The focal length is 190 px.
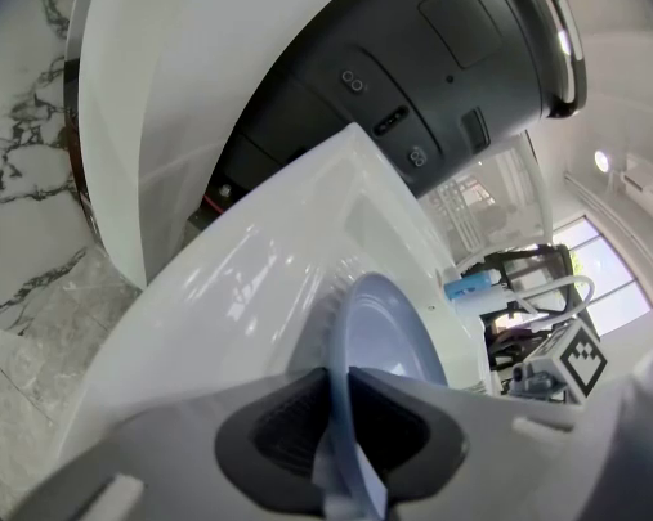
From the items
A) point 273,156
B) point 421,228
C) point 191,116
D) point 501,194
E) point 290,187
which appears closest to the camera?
point 290,187

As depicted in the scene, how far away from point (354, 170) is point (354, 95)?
0.244 m

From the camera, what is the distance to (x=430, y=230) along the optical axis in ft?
1.173

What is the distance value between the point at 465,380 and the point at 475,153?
597mm

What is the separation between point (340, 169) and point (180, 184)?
1.197ft

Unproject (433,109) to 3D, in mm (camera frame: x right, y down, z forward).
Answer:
(226, -329, 330)

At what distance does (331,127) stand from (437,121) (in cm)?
23.6

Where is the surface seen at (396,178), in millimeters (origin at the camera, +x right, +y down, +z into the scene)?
(118, -143, 311)

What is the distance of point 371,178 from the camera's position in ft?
0.903

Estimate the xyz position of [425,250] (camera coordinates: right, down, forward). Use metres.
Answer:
(0.189, -0.022, 0.345)

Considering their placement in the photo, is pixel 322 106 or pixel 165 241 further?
pixel 165 241

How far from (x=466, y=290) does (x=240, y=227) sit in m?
0.416

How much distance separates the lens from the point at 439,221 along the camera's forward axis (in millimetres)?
750

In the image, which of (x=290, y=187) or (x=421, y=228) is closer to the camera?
(x=290, y=187)

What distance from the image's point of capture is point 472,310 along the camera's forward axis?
36.6 centimetres

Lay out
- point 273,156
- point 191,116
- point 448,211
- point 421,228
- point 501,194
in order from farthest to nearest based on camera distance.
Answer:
point 448,211
point 501,194
point 273,156
point 421,228
point 191,116

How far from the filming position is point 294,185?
11.7 centimetres

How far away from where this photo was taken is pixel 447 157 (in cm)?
41.6

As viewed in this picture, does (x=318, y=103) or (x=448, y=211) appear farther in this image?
(x=448, y=211)

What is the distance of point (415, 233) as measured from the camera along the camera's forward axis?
33.3 centimetres

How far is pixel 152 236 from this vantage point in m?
0.368

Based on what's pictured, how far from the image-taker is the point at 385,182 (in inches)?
11.97

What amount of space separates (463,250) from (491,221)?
184 millimetres
